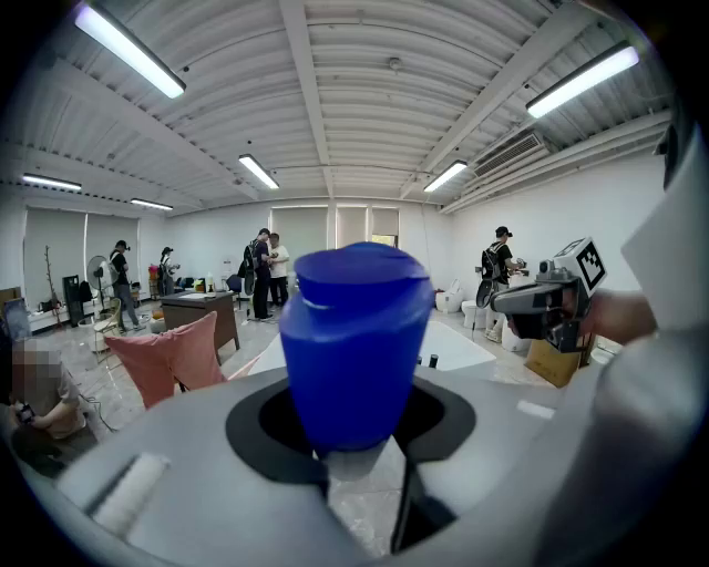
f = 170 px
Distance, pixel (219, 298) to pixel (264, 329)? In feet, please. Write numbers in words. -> Four feet.
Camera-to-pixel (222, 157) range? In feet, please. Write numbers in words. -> Seven feet.
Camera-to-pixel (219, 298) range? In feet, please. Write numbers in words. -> Five feet.
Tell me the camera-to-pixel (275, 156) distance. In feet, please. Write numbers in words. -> Eight feet.
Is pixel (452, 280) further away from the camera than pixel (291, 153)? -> Yes.
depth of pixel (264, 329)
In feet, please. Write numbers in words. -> Eight feet.
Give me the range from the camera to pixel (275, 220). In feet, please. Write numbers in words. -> Fourteen feet.
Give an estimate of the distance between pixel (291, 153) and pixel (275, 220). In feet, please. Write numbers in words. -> Eight feet.
